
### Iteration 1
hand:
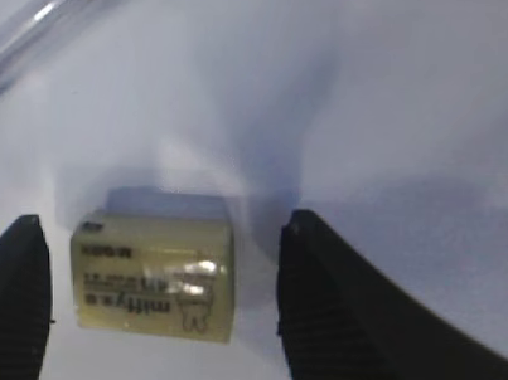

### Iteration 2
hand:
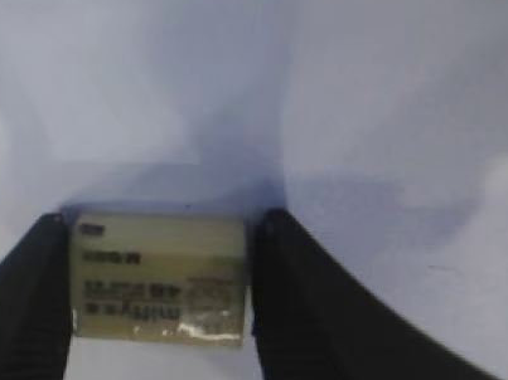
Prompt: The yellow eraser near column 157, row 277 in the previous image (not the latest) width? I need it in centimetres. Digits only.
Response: 2.2

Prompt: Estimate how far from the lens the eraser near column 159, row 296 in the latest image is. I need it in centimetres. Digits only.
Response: 11.0

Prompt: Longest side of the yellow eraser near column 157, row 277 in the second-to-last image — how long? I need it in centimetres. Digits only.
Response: 3.2

